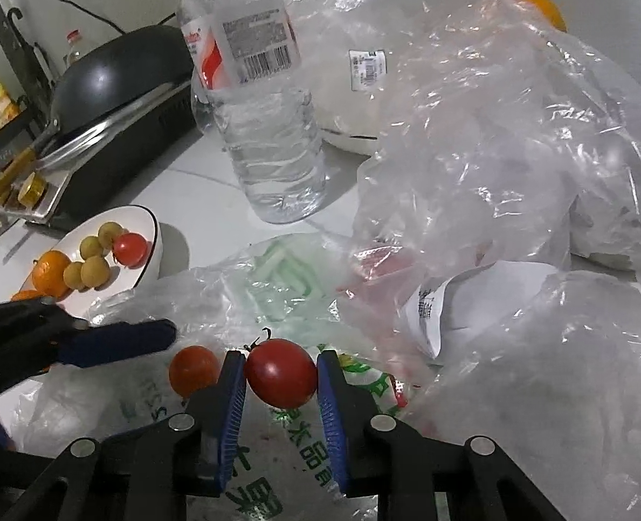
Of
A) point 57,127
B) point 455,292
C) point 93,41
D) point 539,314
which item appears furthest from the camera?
point 93,41

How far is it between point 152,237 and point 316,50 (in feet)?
0.66

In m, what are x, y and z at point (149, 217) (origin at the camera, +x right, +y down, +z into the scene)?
(-0.135, -0.035, 0.237)

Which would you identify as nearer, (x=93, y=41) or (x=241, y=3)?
(x=241, y=3)

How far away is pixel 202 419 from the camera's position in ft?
0.25

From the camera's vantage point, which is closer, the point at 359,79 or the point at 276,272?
the point at 276,272

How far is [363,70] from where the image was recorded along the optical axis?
230 mm

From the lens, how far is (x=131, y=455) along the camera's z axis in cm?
6.0

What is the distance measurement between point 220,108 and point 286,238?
9.3cm

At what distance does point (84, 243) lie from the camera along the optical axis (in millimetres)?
245

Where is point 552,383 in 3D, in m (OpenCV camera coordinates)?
(0.083, 0.041, 0.089)

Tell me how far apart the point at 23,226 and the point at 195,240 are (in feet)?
1.55

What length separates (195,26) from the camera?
0.14 m

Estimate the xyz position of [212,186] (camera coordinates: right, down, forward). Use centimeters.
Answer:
(-10.5, -7.4, 30.8)

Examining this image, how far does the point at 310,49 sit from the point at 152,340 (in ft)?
0.80

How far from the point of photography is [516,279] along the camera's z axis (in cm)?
10.2

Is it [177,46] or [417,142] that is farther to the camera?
[177,46]

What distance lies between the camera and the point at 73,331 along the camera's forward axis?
117 mm

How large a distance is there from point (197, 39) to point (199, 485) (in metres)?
0.20

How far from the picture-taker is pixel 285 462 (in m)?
0.13

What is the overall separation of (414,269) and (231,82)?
13.9 cm

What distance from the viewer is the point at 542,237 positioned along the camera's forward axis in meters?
0.10

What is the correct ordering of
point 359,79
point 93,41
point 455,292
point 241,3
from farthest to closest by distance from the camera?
1. point 93,41
2. point 359,79
3. point 241,3
4. point 455,292
